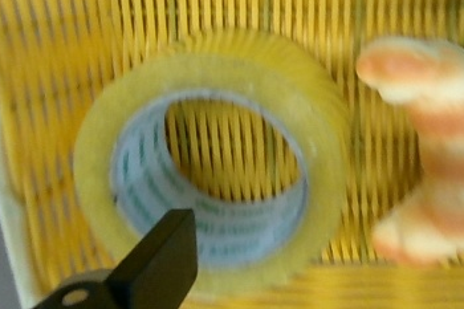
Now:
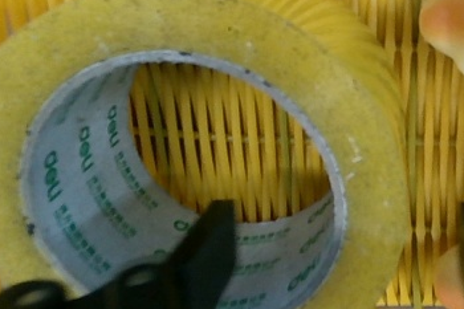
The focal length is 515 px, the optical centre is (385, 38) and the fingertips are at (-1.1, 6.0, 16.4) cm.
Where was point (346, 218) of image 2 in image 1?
[308, 190]
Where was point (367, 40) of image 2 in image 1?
[325, 78]
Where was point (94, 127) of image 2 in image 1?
[147, 137]
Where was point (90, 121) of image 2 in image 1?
[145, 133]
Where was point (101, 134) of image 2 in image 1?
[149, 141]
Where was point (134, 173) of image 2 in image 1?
[168, 167]
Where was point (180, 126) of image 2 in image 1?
[199, 136]
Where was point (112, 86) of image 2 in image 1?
[161, 111]
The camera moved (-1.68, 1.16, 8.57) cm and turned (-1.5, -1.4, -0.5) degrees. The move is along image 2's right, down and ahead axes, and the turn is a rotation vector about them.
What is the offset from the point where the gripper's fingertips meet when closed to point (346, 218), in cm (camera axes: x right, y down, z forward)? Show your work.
Same point in image 1: (308, 190)
Lens distortion: small
Corrected for the turn = (308, 190) rotated by (1.5, 1.4, 0.5) degrees = (320, 174)
Disparity in y = 174 − 218 = -44 px
Pixels from centre = 174 − 38 = 136 px
Depth = (focal length × move down − pixels from centre × move ahead) ÷ disparity = (515 × 1.16 − 136 × 8.57) ÷ (-44) = (597.4 − 1165.52) ÷ (-44) = -568.12 ÷ (-44) = 12.9 cm
Right of the camera = (x − centre x) × depth ÷ focal length = (346 − 385) × 12.9 ÷ 515 = -1.0 cm
Down from the camera = (y − centre y) × depth ÷ focal length = (218 − 38) × 12.9 ÷ 515 = 4.5 cm
Offset = (right, down, depth) − fingertips = (-1.0, 4.5, 12.9) − (-1.1, 6.0, 16.4) = (0.1, -1.5, -3.5) cm
Would closing now pinch that exact spot? maybe
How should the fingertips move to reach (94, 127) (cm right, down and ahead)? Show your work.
Same point in image 1: (147, 137)
Lens distortion: small
Corrected for the turn = (147, 137) rotated by (1.5, 1.4, 0.5) degrees = (162, 120)
Disparity in x = 162 − 94 = 68 px
Pixels from centre = 162 − 385 = -223 px
Depth = (focal length × move right − pixels from centre × move ahead) ÷ disparity = (515 × (-1.68) − (-223) × 8.57) ÷ 68 = (-865.2 − (-1911.11)) ÷ 68 = 1045.91 ÷ 68 = 15.4 cm
Right of the camera = (x − centre x) × depth ÷ focal length = (94 − 385) × 15.4 ÷ 515 = -8.7 cm
Down from the camera = (y − centre y) × depth ÷ focal length = (127 − 38) × 15.4 ÷ 515 = 2.7 cm
Offset = (right, down, depth) − fingertips = (-8.7, 2.7, 15.4) − (-1.1, 6.0, 16.4) = (-7.6, -3.3, -1.0) cm
Would closing now pinch that exact spot? no
